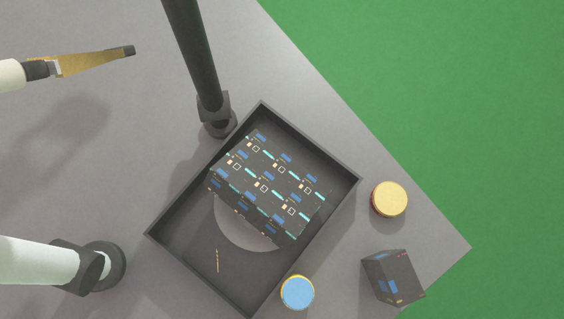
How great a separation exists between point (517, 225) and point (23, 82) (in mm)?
1838

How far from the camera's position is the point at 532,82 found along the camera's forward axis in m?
1.912

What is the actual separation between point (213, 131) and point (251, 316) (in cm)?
43.3

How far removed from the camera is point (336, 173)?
101.0 centimetres

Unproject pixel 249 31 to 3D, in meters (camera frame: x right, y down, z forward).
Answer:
(-0.085, -0.337, 1.095)

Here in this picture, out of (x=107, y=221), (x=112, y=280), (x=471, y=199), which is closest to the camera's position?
(x=112, y=280)

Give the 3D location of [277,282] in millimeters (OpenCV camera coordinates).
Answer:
(-11, 280, 948)

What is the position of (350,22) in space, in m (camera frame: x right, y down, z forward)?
(0.324, -0.647, 1.960)

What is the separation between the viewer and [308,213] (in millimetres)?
868

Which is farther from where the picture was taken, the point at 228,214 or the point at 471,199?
the point at 471,199

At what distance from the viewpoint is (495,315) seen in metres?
1.673

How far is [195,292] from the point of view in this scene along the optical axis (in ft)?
3.089

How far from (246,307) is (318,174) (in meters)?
0.348

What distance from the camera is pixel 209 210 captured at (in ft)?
3.221

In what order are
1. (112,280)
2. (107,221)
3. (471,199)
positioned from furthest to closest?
(471,199), (107,221), (112,280)

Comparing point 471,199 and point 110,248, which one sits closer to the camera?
point 110,248

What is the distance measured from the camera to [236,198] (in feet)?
2.781

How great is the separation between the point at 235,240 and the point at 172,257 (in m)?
0.144

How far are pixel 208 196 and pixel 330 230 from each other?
29.9 centimetres

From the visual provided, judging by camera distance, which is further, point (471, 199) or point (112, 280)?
point (471, 199)

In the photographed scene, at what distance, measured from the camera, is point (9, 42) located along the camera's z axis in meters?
1.071

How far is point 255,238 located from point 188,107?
36.8 cm

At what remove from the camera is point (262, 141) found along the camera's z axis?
3.070ft
